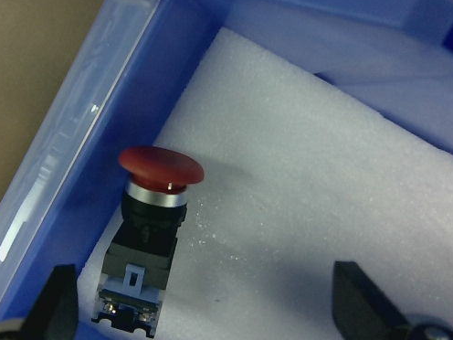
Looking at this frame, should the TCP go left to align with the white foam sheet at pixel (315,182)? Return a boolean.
false
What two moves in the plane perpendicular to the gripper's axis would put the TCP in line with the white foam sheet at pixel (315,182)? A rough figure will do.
6 cm right, 2 cm up
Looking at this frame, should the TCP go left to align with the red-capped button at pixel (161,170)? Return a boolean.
true
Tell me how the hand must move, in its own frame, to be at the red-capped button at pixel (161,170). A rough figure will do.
2 cm left, 4 cm up, 2 cm forward
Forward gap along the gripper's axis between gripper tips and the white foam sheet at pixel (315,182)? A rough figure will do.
5 cm
